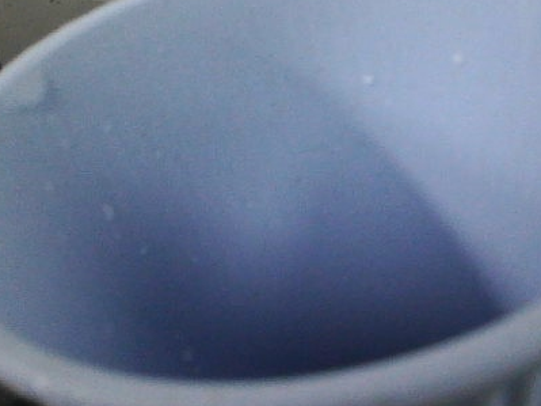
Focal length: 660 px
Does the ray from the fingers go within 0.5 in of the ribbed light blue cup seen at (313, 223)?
No.

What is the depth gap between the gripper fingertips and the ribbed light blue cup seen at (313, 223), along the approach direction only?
Around 1.6 cm to go.

